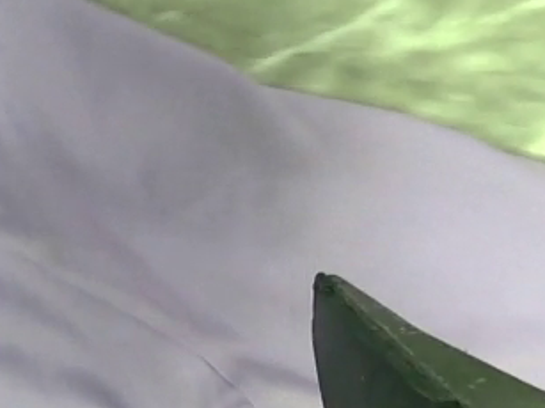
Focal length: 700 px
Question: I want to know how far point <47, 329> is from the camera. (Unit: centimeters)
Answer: About 22.9 cm.

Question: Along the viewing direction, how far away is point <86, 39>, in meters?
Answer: About 0.198 m.

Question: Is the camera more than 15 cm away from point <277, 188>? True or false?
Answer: True.

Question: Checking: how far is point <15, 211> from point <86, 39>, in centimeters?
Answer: About 5.8 cm.

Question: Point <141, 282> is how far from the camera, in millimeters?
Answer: About 235 mm.

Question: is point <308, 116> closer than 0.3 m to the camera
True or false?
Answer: True.

